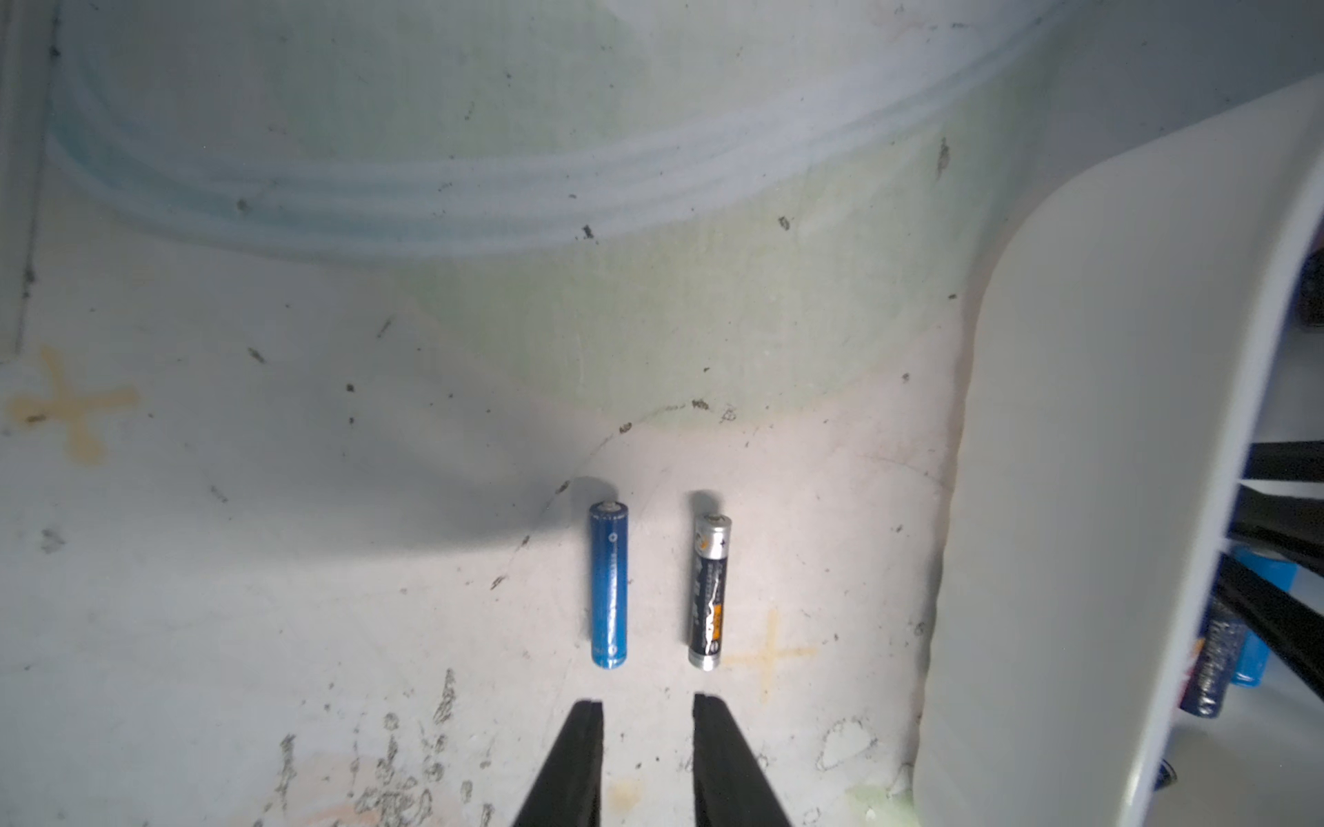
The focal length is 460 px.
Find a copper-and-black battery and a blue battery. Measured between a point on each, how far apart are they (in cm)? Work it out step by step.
Copper-and-black battery: pixel (714, 524), depth ≈ 12.6 cm
Blue battery: pixel (609, 515), depth ≈ 12.0 cm
Gap in the image plane ≈ 2.8 cm
Depth gap = 12.6 − 12.0 = 0.6 cm
Total distance = √(gap in the image plane² + depth gap²) = √(2.8² + 0.6²) = 2.9 cm
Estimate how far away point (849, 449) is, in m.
0.136
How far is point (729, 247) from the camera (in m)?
0.117
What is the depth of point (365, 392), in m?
0.110
